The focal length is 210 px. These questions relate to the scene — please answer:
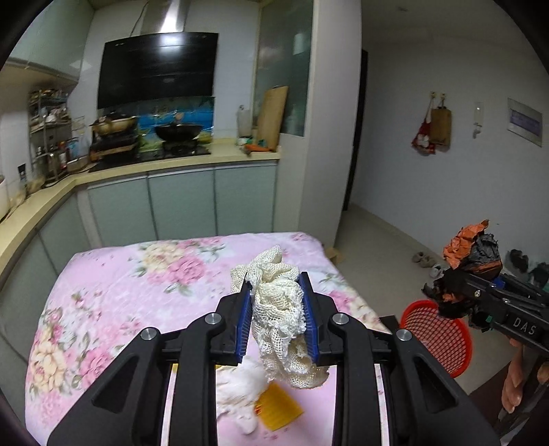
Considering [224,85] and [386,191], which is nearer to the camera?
[224,85]

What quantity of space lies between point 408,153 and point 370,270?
1.227 m

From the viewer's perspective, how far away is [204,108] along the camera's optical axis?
132.1cm

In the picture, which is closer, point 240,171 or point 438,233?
point 240,171

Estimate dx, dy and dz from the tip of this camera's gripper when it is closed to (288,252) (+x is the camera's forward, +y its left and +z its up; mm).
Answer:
(358, -34, -21)

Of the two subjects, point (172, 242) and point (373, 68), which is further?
point (373, 68)

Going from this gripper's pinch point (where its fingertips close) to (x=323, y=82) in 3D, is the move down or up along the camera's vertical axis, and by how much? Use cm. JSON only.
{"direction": "up", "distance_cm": 72.5}

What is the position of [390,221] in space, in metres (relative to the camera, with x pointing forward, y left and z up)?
(2.061, -1.275, 0.073)

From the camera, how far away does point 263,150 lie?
1.186 metres

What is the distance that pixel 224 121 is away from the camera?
1.443 metres

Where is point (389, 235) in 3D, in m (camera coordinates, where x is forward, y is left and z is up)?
(2.005, -1.231, -0.078)

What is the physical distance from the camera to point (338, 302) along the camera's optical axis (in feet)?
1.160

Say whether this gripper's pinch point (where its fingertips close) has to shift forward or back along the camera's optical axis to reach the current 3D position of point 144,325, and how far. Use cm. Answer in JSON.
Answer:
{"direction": "forward", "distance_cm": 14.0}

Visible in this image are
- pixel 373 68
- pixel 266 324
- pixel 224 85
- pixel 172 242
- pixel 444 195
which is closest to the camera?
pixel 266 324

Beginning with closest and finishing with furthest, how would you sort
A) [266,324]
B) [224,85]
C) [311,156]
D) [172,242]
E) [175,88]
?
[266,324]
[172,242]
[311,156]
[175,88]
[224,85]

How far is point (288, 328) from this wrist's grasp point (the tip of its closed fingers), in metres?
0.045

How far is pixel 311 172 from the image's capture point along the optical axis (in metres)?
1.021

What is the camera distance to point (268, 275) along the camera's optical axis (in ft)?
0.365

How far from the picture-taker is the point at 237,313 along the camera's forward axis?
8.2 cm

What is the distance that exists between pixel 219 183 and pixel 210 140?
0.568 m

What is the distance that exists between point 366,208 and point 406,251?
0.768 m

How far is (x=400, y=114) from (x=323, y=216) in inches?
59.29

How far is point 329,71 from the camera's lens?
78.6cm

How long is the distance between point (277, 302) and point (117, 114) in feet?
4.551

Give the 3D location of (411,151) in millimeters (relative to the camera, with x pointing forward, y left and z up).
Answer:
(1637, -1339, 740)

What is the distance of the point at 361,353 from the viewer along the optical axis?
0.056m

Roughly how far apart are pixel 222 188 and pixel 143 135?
0.796m
